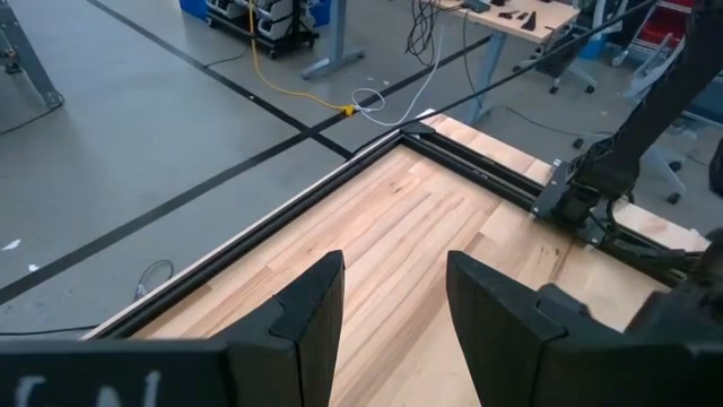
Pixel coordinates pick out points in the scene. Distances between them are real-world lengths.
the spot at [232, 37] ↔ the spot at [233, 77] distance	0.73 metres.
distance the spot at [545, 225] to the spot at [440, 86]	2.57 metres.
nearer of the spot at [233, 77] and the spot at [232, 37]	The spot at [233, 77].
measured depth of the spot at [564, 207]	0.65 metres.
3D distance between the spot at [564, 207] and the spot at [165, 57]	3.15 metres.
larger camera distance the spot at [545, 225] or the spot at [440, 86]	The spot at [440, 86].
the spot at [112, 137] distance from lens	2.08 metres.
